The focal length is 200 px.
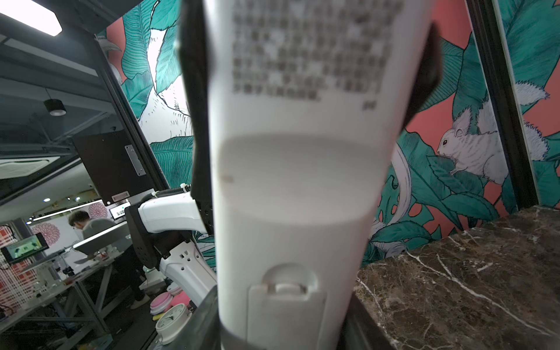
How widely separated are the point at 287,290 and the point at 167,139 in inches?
28.04

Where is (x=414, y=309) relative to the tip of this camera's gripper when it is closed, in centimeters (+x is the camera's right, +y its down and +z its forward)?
(29.2, 20.4, 32.2)

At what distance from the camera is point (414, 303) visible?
429mm

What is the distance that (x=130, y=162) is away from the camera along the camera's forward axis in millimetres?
728

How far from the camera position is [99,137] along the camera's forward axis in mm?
668

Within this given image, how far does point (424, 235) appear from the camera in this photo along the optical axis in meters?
0.63

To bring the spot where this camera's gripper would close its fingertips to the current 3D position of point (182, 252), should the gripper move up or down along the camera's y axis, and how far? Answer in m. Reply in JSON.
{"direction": "down", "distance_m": 0.079}

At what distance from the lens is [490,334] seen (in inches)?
12.85

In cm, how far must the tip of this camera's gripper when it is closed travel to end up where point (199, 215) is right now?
19.7

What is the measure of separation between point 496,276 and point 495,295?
0.05m

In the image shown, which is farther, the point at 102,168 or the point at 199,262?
the point at 102,168

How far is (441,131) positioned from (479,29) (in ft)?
0.82

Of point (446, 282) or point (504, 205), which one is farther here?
point (504, 205)

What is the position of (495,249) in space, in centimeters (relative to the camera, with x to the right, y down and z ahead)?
(51.7, 15.0, 46.5)

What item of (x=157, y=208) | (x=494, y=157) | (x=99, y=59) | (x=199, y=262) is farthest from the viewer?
(x=99, y=59)

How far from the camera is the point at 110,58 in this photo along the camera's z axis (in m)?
0.62

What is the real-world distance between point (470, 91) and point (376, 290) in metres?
0.74

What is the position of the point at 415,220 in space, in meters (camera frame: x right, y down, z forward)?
(0.436, 0.116, 0.621)

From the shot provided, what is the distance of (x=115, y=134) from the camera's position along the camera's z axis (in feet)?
2.31

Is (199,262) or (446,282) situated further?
(446,282)

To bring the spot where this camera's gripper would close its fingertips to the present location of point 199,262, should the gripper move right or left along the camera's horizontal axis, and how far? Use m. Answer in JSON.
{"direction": "left", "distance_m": 0.155}

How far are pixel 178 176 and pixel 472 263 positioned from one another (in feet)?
2.77

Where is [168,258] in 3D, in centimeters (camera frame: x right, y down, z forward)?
(-20.4, 13.6, 36.7)

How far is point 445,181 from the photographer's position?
1.952ft

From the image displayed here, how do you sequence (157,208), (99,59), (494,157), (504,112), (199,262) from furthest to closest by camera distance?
(99,59)
(494,157)
(504,112)
(199,262)
(157,208)

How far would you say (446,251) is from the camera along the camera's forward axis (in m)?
0.52

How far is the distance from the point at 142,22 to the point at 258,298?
0.83m
